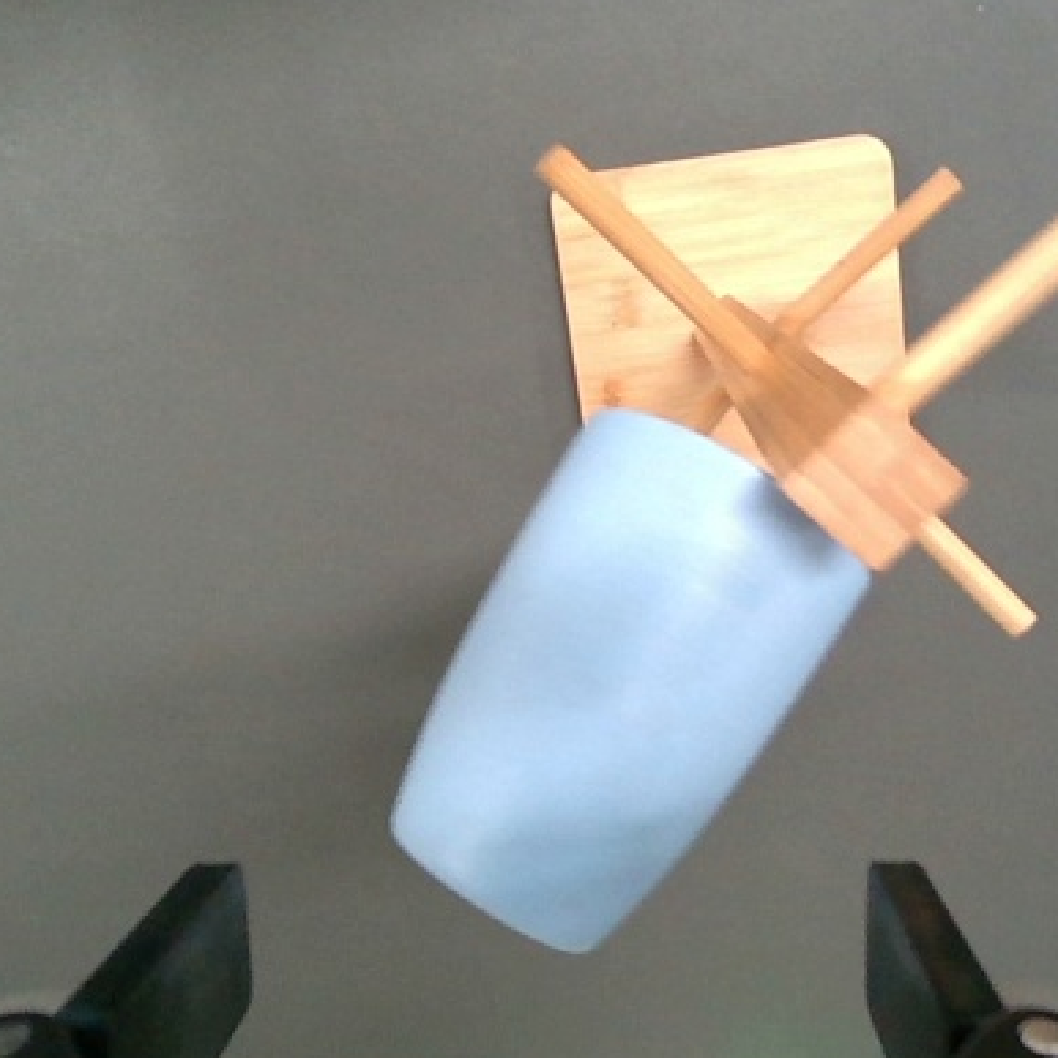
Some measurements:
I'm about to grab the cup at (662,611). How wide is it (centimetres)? 7.0 cm
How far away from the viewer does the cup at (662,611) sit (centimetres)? 22.0 cm
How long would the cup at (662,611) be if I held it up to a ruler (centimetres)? 11.1 cm
